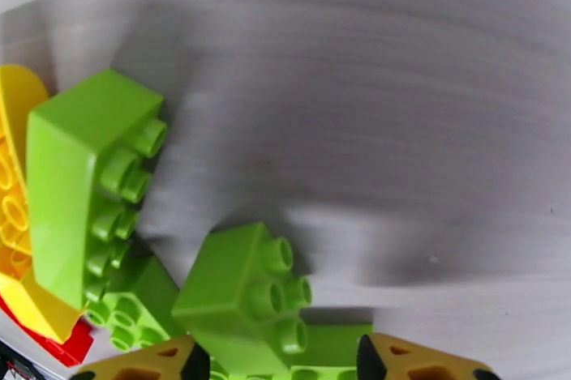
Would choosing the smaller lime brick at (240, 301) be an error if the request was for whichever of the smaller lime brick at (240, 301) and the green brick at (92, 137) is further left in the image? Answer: yes
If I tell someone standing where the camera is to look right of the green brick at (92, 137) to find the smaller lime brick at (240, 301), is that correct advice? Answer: yes
